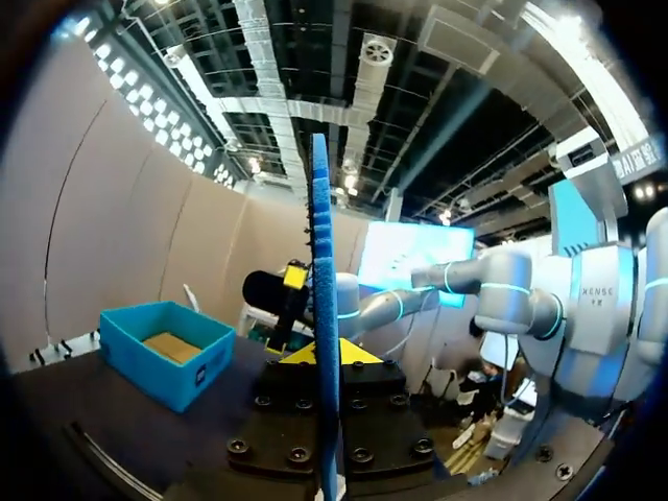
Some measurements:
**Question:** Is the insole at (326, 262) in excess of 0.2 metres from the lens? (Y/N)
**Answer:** N

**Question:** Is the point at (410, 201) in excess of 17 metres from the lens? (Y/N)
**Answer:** N

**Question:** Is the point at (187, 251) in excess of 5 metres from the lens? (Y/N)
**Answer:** N

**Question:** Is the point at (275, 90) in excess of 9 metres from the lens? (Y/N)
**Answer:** N

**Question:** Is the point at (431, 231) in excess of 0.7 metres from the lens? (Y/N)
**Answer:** Y

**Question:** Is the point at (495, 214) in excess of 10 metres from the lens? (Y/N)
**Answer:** N

